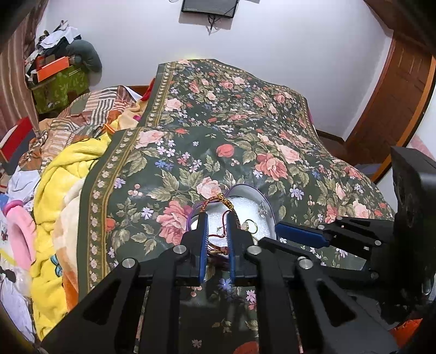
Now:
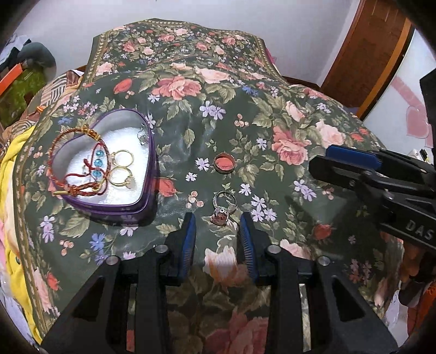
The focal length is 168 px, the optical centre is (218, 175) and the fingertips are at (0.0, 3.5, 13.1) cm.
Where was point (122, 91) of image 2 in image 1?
[225, 155]
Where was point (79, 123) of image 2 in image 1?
[183, 174]
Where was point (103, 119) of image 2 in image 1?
[231, 190]
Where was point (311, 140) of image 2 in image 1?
[348, 215]
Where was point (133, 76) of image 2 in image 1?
[231, 141]
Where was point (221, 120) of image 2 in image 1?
[301, 200]
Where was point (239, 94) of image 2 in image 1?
[310, 179]
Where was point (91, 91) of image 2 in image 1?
[187, 140]
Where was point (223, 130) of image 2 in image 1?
[301, 208]
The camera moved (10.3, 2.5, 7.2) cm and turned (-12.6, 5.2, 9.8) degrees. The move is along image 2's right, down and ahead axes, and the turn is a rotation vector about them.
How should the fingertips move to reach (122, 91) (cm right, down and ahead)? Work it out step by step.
Match in image 1: (225, 155)
Lens distortion: too large to triangulate
Depth ~ 16.9 cm
Right of the camera ~ -12.4 cm
Down from the camera ~ -10.8 cm
From the fingertips = (right, down, depth) - fingertips = (-12.4, -10.8, 16.9) - (0.0, 3.5, 13.1) = (-12.4, -14.3, 3.8) cm
Between the fingers? no
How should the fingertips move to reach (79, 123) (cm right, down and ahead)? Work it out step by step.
Match in image 1: (183, 174)
Lens distortion: too large to triangulate
Depth ~ 14.9 cm
Right of the camera ~ -17.5 cm
Down from the camera ~ -6.5 cm
From the fingertips = (right, down, depth) - fingertips = (-17.5, -6.5, 14.9) - (0.0, 3.5, 13.1) = (-17.5, -10.0, 1.8) cm
Between the fingers? no
